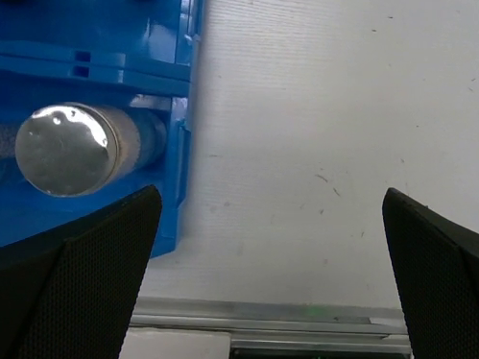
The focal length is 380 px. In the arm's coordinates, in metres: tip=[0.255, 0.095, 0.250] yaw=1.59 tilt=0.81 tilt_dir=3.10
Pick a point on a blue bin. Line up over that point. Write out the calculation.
Blue bin: pixel (50, 68)
Spot straight below the gripper: (265, 152)
Offset right in the picture ≈ -0.153 m
Offset up in the picture ≈ 0.067 m
Picture right, in the arm's axes = (cos(yaw), sin(yaw)) = (cos(1.59), sin(1.59)) = (-0.019, 1.000)
Picture up, in the arm's axes = (-sin(yaw), cos(yaw)) = (-1.000, -0.019)
Move = offset right × picture right + offset up × picture up = -0.153 × (-0.019, 1.000) + 0.067 × (-1.000, -0.019) = (-0.064, -0.154) m
Target = tip + move = (0.255, 0.095) + (-0.064, -0.154) = (0.191, -0.059) m
Length of the move = √((-0.064)² + (-0.154)²) = 0.167 m
Lined up to begin with (within 0.02 m)? 0.167 ≥ 0.02, so no
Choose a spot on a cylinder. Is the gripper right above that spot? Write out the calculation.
Cylinder: pixel (73, 147)
Spot straight below the gripper: (265, 152)
Offset right in the picture ≈ -0.118 m
Offset up in the picture ≈ 0.014 m
Picture right, in the arm's axes = (cos(yaw), sin(yaw)) = (cos(1.59), sin(1.59)) = (-0.019, 1.000)
Picture up, in the arm's axes = (-sin(yaw), cos(yaw)) = (-1.000, -0.019)
Move = offset right × picture right + offset up × picture up = -0.118 × (-0.019, 1.000) + 0.014 × (-1.000, -0.019) = (-0.012, -0.118) m
Target = tip + move = (0.255, 0.095) + (-0.012, -0.118) = (0.243, -0.023) m
Length of the move = √((-0.012)² + (-0.118)²) = 0.119 m
Lined up (within 0.02 m)? 0.119 ≥ 0.02, so no
